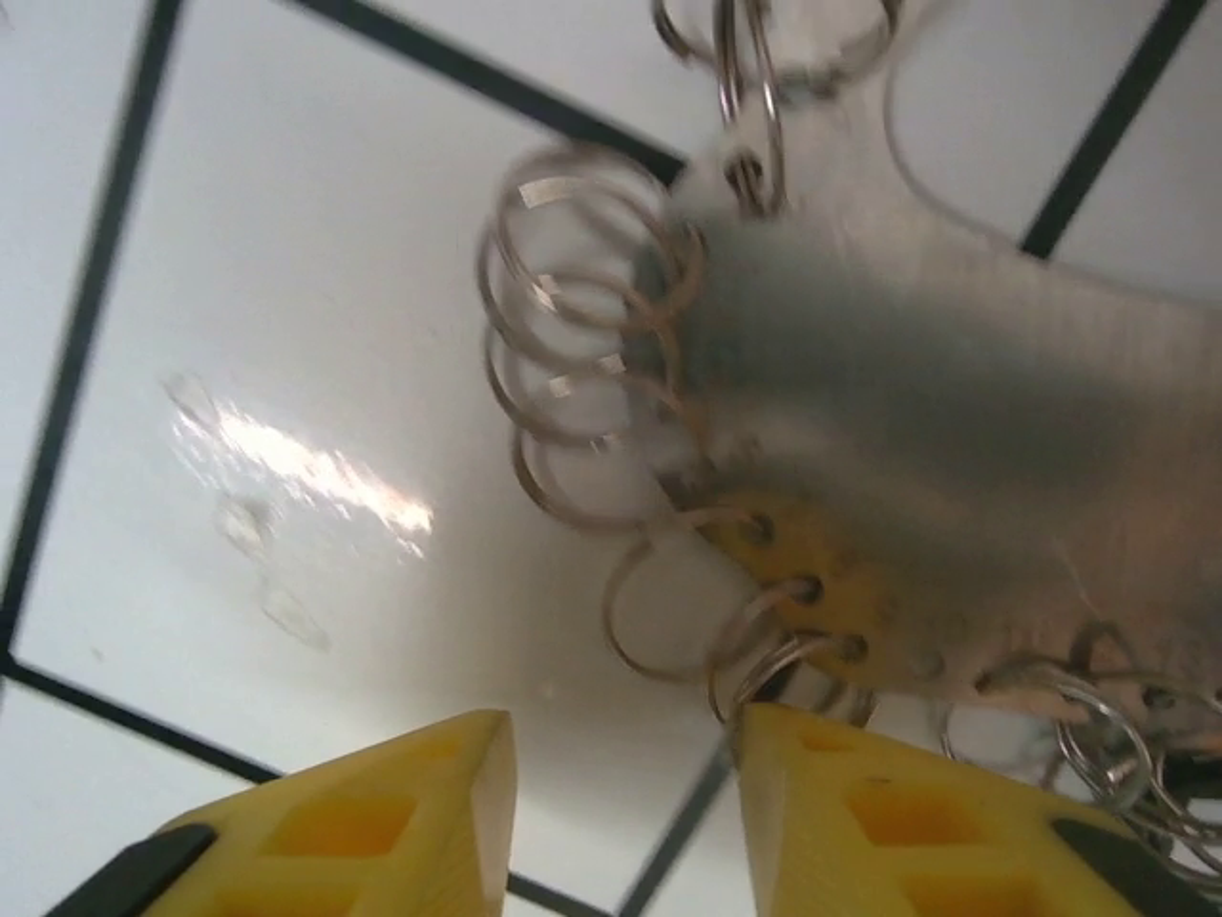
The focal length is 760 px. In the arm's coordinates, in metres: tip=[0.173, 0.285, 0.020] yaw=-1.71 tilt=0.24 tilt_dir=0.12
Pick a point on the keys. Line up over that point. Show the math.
Keys: at (802, 574)
Going straight down, the gripper lands at: (631, 698)
Offset right in the picture ≈ 0.023 m
Offset up in the picture ≈ 0.019 m
Picture right, in the arm's axes = (cos(yaw), sin(yaw)) = (cos(-1.71), sin(-1.71)) = (-0.139, -0.990)
Picture up, in the arm's axes = (-sin(yaw), cos(yaw)) = (0.990, -0.139)
Move = offset right × picture right + offset up × picture up = 0.023 × (-0.139, -0.990) + 0.019 × (0.990, -0.139) = (0.016, -0.025) m
Goal = tip + move = (0.173, 0.285) + (0.016, -0.025) = (0.189, 0.260) m
Length of the move = √(0.016² + (-0.025)²) = 0.030 m
Lined up to begin with (within 0.02 m)? 0.030 ≥ 0.02, so no
